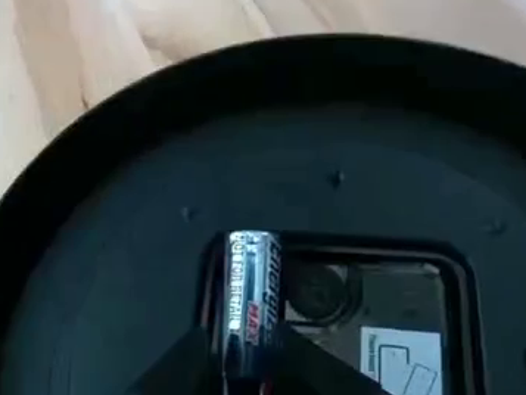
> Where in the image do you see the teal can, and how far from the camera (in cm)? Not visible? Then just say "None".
None
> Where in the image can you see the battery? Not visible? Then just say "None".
column 246, row 295
